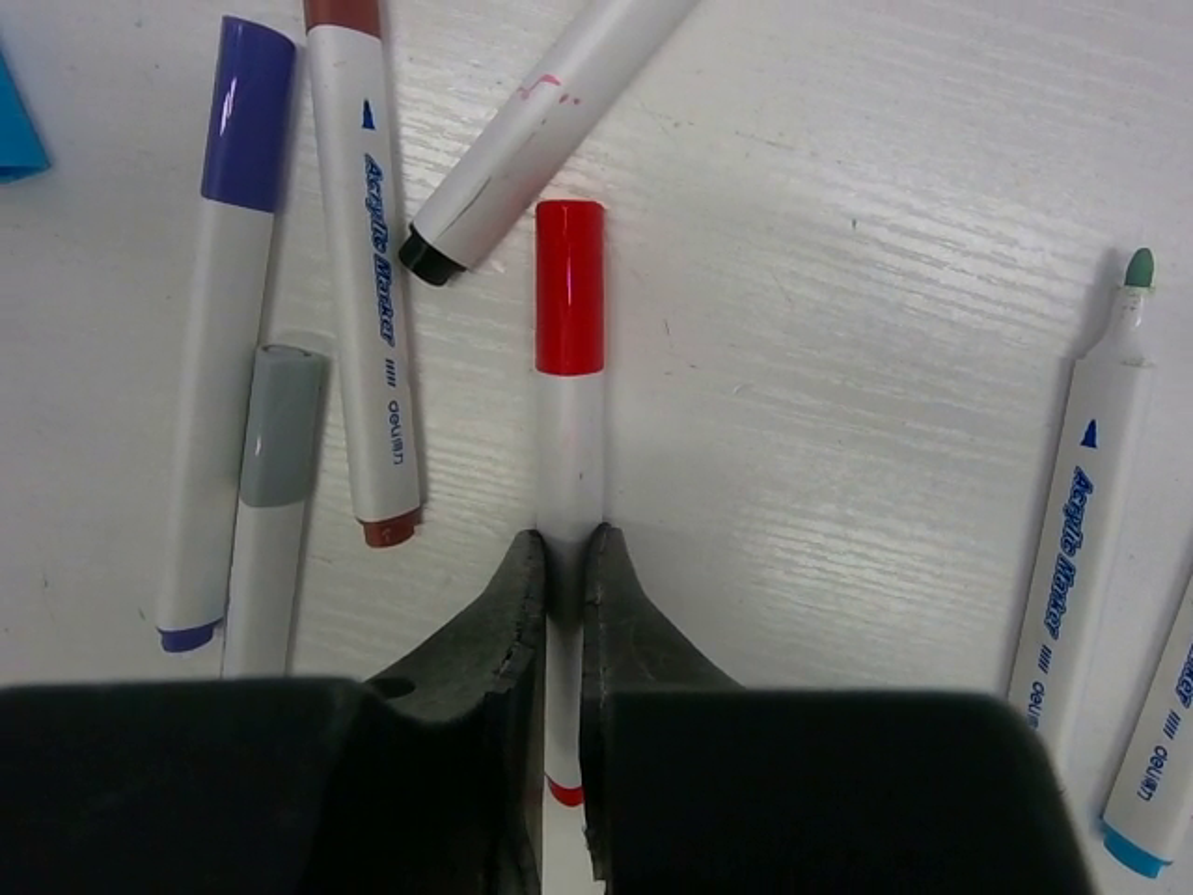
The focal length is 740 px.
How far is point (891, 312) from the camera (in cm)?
13.3
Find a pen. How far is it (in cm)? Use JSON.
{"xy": [1111, 377], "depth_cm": 12.9}
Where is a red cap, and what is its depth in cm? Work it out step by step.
Position in the image: (569, 344)
Opposite edges: (570, 202), (570, 375)
Apparent span = 375 - 202 = 173 px
Physical span: about 2.9 cm
Distance from the camera = focal length * physical span / apparent span = 740 * 2.9 / 173 = 12.4 cm
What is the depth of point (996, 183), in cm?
12.6
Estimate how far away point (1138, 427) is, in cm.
12.8
